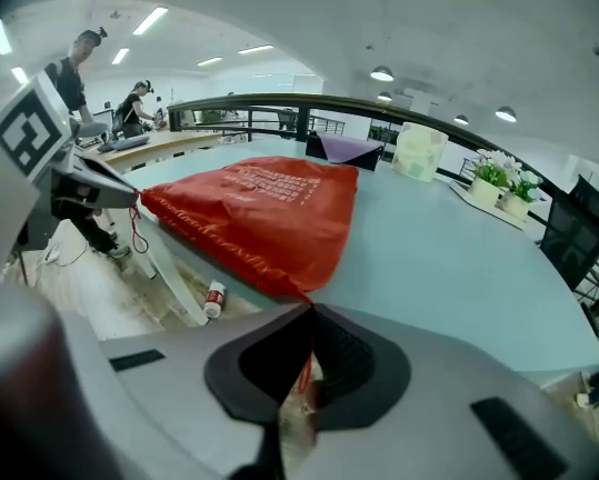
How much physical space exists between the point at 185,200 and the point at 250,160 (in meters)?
0.196

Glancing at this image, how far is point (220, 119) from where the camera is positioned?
1.980m

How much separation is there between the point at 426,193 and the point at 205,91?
7194mm

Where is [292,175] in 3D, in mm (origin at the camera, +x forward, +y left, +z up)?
(274, 13, 111)

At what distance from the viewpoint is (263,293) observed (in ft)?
0.462

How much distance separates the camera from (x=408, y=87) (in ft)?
10.955

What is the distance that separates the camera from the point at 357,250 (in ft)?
0.598

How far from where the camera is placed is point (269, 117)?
11.568ft

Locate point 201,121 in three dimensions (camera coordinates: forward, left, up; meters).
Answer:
(1.785, 1.362, 1.545)

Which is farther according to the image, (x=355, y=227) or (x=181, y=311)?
(x=181, y=311)

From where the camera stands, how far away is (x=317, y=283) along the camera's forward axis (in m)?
0.135

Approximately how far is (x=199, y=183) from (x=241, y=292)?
172 mm

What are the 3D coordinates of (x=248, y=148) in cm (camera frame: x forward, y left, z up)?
(55.5, 19.5, 33.3)

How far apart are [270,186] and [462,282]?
0.288m

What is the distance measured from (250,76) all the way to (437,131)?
20.530 feet

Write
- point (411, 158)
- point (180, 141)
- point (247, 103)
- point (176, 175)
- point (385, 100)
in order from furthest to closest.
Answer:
1. point (385, 100)
2. point (247, 103)
3. point (180, 141)
4. point (411, 158)
5. point (176, 175)

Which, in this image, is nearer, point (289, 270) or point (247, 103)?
point (289, 270)

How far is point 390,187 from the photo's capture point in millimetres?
370

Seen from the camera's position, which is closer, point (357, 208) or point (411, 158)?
point (357, 208)

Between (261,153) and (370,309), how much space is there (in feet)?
1.736

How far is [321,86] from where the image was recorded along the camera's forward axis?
366.1 centimetres

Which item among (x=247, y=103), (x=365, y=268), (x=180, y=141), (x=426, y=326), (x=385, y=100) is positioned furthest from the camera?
(x=385, y=100)

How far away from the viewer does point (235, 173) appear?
0.858ft
